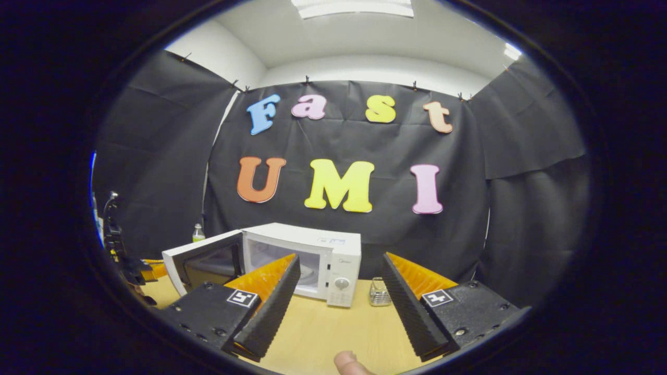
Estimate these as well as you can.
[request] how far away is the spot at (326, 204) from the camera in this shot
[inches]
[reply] 33.4
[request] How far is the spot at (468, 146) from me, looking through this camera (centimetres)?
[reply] 75.9
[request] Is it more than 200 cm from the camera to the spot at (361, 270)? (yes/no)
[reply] no
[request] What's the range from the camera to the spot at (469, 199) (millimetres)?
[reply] 720
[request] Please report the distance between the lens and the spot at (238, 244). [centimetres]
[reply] 45.6
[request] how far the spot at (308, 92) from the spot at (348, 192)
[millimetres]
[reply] 814
